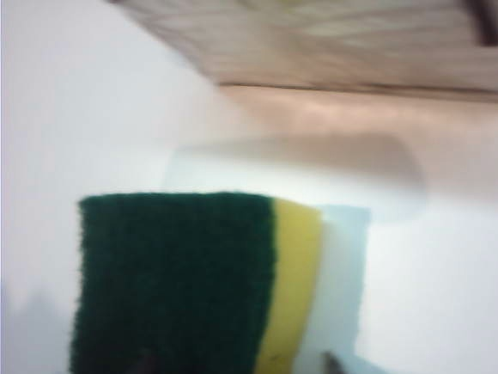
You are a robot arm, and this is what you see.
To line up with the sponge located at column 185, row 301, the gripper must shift left.
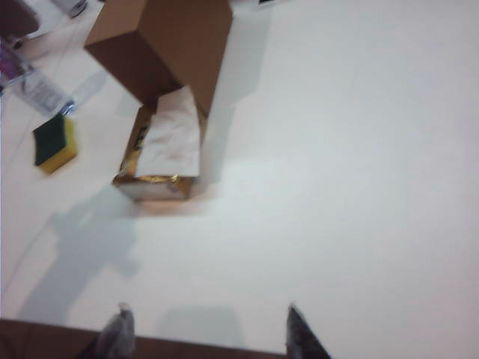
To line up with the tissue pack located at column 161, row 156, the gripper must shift left.
